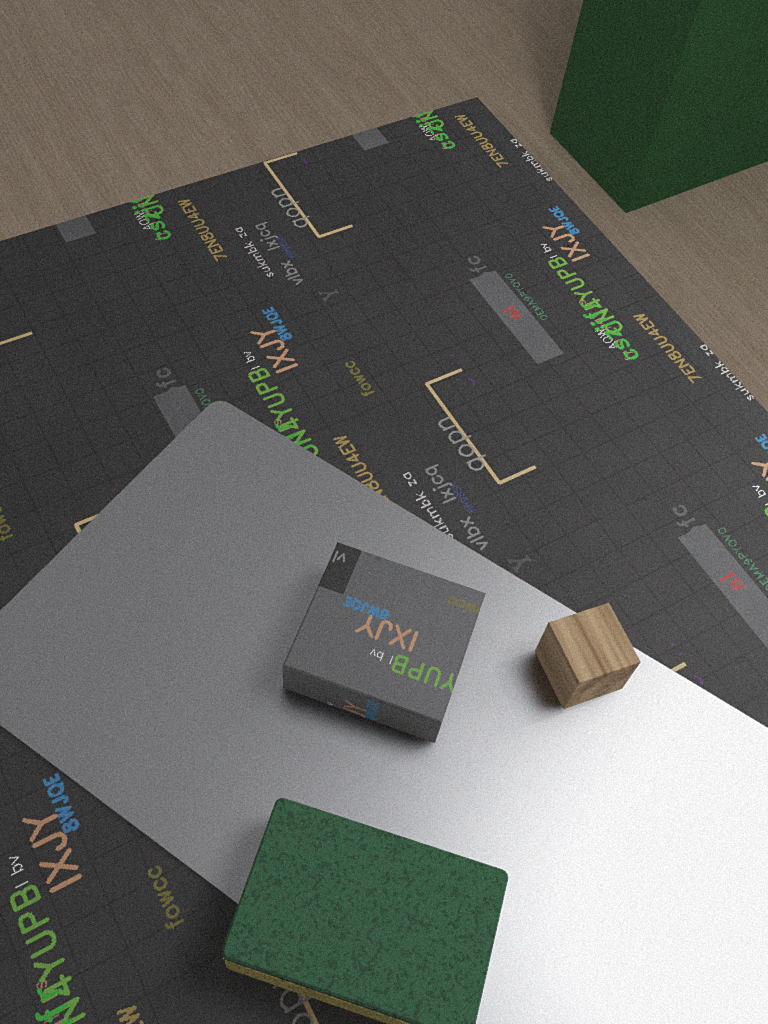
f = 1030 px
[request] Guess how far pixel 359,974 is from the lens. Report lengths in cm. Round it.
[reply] approximately 42 centimeters
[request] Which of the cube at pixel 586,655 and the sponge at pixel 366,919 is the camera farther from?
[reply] the cube
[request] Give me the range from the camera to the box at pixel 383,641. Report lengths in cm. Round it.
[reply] approximately 50 centimeters
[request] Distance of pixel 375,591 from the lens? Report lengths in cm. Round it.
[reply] approximately 51 centimeters
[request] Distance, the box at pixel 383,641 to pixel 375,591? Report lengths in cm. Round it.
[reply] approximately 3 centimeters
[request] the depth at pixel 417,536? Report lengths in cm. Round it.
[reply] approximately 56 centimeters
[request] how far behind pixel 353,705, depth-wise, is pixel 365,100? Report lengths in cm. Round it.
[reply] approximately 161 centimeters
